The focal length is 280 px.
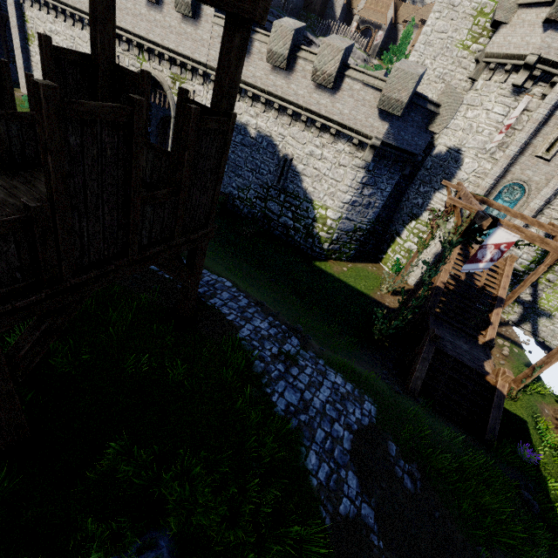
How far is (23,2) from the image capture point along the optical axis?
23.0 metres

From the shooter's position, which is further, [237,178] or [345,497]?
[237,178]

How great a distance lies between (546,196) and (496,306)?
7732 mm

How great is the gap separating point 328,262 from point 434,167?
9.93 meters

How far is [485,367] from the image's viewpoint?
12.1 metres

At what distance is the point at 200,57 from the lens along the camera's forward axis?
59.2 ft

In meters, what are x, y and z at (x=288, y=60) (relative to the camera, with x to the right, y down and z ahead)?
(0.51, -12.25, 15.65)

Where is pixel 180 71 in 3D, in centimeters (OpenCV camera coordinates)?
(-681, -1443, 1936)

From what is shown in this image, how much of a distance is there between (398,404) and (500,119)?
17.8 meters

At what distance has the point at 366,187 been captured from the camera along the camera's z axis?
17.8m

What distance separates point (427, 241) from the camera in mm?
17219

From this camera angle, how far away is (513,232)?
9.95 metres

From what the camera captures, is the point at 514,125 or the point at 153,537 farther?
the point at 514,125

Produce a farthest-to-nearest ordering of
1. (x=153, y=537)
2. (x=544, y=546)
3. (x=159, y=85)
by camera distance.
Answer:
(x=159, y=85), (x=544, y=546), (x=153, y=537)

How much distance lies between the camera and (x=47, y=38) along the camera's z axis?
4.65m

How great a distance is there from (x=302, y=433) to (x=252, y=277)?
9.56 meters

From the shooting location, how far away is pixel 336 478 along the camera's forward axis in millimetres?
5949

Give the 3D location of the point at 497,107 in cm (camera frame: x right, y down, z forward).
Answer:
(1275, -1000, 1628)

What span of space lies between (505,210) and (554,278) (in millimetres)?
10094

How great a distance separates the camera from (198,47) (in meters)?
17.8

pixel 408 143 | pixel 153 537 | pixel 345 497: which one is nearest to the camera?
pixel 153 537

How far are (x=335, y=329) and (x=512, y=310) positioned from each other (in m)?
17.0

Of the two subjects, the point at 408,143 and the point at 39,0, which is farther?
the point at 39,0
